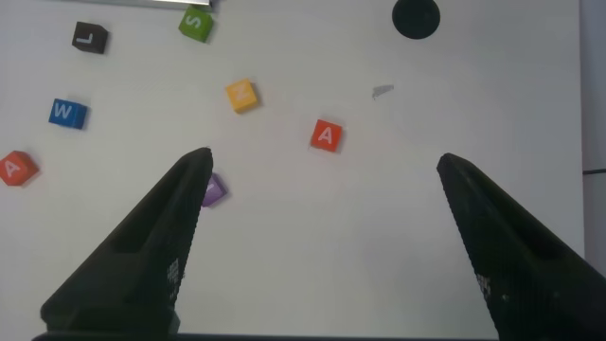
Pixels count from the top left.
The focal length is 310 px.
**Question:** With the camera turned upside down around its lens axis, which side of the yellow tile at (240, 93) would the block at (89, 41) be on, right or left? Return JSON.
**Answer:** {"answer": "right"}

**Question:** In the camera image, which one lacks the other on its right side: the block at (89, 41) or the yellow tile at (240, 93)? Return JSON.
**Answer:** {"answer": "the yellow tile"}

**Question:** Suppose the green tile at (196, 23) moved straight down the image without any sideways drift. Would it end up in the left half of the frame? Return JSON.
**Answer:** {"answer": "yes"}

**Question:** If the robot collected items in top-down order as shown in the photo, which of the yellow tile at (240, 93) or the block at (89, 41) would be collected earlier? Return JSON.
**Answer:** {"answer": "the block"}

